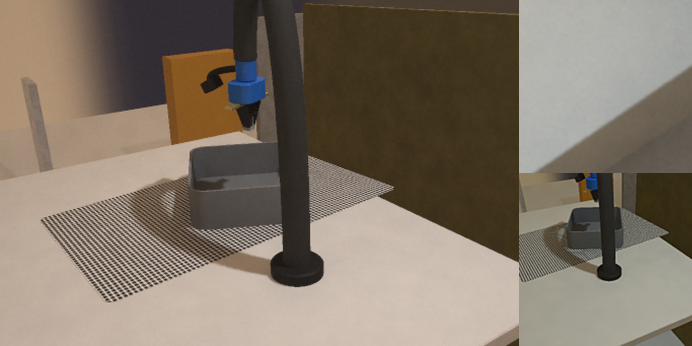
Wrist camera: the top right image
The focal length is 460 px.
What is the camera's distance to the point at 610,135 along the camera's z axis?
0.931ft

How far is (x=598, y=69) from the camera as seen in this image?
0.27 meters

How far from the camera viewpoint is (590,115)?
0.28m

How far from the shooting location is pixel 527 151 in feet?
0.90
